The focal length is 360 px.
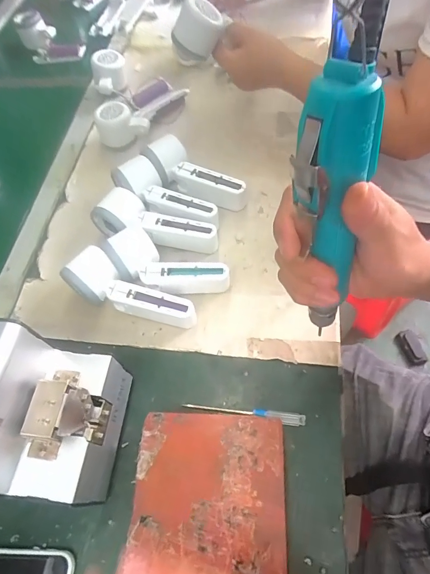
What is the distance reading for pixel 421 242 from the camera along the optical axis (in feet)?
0.821

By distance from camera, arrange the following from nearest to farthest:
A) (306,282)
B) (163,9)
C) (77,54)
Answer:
(306,282), (77,54), (163,9)

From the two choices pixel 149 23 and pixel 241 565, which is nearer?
pixel 241 565

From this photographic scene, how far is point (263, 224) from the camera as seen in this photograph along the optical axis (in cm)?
48.4

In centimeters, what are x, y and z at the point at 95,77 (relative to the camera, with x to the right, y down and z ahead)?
(-21.3, -37.3, 64.5)

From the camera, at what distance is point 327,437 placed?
35.8 cm

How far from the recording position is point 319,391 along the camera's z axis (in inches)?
15.03

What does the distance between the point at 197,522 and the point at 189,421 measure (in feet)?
0.263

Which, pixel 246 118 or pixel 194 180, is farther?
pixel 246 118

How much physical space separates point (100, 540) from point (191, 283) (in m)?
0.266

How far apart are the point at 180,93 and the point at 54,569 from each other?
25.66 inches

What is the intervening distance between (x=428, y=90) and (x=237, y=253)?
0.305m

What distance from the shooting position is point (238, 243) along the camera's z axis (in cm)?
48.3

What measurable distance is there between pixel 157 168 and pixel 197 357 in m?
0.276

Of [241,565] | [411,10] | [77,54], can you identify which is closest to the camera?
[241,565]

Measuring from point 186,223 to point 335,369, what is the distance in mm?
245

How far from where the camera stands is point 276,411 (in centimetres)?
37.3

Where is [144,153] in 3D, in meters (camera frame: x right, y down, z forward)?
(-0.100, -0.189, 0.514)

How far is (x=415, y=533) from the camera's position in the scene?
41.5 centimetres

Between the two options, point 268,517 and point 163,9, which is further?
point 163,9

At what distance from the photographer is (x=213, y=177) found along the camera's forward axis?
1.623 ft

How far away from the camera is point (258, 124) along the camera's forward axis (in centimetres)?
58.9

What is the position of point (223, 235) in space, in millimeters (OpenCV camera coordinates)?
(12, -70, 491)
